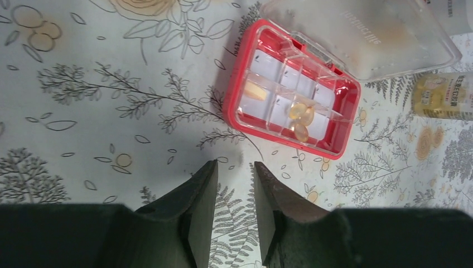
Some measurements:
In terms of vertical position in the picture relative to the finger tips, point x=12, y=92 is further up.
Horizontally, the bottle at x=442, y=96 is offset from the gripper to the right.
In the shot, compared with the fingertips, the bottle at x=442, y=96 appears higher.
